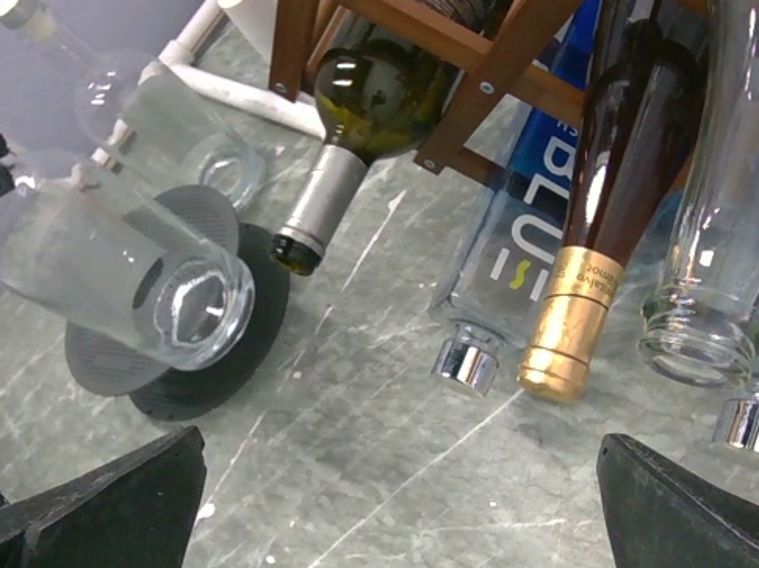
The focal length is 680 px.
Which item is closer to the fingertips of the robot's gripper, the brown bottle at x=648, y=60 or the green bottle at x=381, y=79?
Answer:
brown bottle
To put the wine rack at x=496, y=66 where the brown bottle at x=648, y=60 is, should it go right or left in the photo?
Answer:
right
